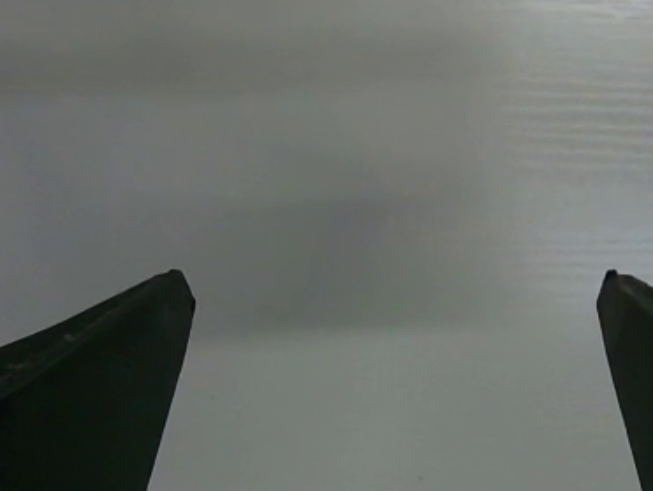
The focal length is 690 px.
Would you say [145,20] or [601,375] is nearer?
[145,20]

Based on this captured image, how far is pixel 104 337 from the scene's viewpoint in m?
0.117

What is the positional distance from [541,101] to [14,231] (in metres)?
0.175

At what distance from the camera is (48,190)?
23.3cm

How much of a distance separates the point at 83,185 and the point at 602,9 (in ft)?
0.562

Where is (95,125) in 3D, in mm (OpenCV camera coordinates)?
(-71, -38, 223)

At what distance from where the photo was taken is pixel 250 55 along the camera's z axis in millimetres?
209

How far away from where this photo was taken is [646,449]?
4.49 inches

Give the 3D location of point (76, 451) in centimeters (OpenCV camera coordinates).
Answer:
(-3.6, 3.0, 10.9)

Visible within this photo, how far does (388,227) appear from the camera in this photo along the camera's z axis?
0.227 meters

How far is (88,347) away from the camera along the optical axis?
11.1 centimetres

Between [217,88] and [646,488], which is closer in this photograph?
[646,488]

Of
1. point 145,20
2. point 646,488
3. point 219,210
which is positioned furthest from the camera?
point 219,210

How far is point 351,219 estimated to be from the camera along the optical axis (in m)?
0.227

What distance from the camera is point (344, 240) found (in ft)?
0.755

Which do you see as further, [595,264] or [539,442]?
[539,442]

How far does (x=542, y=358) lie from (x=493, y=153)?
0.256 ft

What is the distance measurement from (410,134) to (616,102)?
65mm

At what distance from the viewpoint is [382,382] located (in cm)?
25.0

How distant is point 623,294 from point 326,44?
0.121 meters

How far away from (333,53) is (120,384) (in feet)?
0.401

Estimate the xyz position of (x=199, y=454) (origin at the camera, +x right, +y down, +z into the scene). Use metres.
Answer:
(-0.046, 0.077, 0.269)

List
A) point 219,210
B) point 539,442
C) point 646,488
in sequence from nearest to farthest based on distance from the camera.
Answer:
1. point 646,488
2. point 219,210
3. point 539,442
